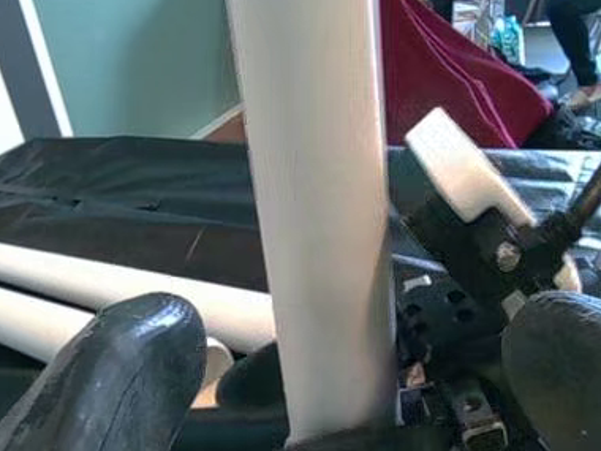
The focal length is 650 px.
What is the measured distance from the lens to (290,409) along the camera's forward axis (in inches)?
7.24

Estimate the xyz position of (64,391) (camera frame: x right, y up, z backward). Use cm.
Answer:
(-2.5, -1.8, -6.6)

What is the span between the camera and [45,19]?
899mm

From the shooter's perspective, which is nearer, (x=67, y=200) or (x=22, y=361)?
(x=22, y=361)

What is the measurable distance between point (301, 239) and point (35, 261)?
384mm

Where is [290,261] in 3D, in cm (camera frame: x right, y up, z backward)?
(-0.2, -1.0, -16.6)

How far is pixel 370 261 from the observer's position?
164mm

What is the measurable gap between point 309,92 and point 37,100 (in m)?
0.83

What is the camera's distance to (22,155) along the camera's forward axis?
33.72 inches

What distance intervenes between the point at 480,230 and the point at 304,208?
0.169ft

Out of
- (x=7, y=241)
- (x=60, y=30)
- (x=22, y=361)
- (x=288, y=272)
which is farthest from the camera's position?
(x=60, y=30)

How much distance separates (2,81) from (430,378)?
81.5 cm

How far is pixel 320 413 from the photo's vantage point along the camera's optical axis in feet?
0.58

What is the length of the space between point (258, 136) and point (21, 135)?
79.0 centimetres

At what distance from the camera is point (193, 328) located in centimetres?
10.0

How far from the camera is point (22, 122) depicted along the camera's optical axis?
2.867 ft

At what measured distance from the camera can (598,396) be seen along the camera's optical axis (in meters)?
0.07

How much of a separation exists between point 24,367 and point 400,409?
30.0cm

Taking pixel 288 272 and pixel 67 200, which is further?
pixel 67 200

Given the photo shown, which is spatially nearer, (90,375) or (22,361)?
(90,375)

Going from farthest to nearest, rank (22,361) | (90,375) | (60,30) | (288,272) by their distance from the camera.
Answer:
(60,30) → (22,361) → (288,272) → (90,375)

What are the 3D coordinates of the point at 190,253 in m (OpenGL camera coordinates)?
(-0.086, -0.024, -0.506)

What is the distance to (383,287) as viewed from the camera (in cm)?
16.8
